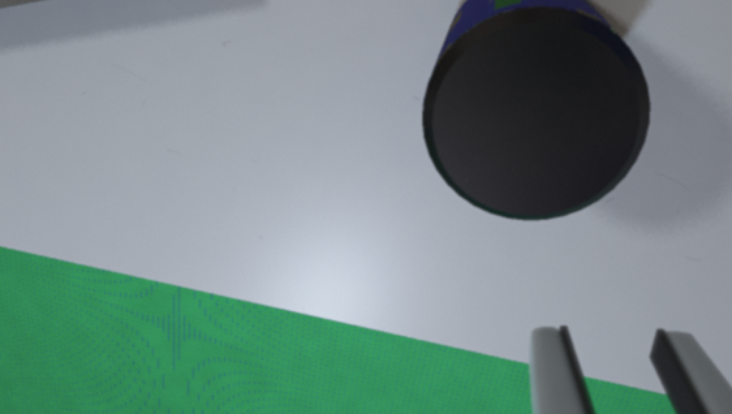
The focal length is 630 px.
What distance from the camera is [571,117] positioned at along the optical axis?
200mm

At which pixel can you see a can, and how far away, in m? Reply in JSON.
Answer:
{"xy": [534, 100], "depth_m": 0.200}

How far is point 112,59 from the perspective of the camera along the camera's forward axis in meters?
0.34

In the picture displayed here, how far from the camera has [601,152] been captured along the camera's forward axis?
0.668 feet

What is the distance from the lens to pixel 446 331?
380 millimetres

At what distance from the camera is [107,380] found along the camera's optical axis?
139.4 centimetres

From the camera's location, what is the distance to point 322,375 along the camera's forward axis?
127.5 centimetres

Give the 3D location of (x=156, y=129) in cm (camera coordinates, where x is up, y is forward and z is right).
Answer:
(4.3, 35.7, -11.6)

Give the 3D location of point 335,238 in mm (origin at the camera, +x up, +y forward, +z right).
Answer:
(-18, 367, -17)

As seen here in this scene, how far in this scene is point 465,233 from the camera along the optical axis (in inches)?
13.75

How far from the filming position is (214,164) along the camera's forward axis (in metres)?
0.36
